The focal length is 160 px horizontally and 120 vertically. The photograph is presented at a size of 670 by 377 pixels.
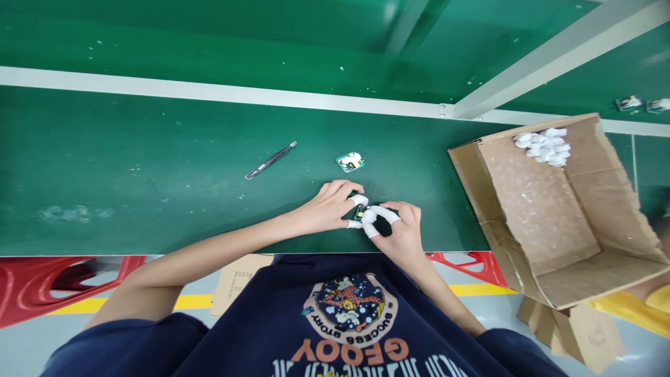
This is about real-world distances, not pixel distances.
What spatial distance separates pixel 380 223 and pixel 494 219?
202mm

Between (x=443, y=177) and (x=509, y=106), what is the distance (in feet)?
2.527

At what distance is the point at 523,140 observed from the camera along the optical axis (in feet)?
1.128

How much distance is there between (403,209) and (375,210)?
0.150 ft

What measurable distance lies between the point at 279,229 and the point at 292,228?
20mm

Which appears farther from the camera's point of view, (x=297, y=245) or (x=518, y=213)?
(x=518, y=213)

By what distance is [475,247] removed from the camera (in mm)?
335

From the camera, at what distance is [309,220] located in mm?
248

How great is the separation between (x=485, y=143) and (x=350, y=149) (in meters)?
0.290

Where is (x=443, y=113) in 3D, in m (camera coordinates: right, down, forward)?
(0.220, -0.211, 0.340)

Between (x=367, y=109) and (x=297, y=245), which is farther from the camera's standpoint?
(x=367, y=109)

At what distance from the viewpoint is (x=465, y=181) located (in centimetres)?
32.3

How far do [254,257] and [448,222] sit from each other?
919mm

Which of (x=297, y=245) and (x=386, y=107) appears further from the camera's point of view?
(x=386, y=107)

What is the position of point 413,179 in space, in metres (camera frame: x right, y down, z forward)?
(0.150, -0.028, 0.325)

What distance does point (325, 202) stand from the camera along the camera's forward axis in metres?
0.258

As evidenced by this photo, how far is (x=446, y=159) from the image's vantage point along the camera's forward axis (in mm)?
334

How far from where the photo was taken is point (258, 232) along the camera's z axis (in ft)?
0.808

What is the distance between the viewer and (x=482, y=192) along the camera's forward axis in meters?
0.296

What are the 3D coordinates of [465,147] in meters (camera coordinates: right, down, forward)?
(0.228, -0.100, 0.293)

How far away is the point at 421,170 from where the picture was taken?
1.074ft
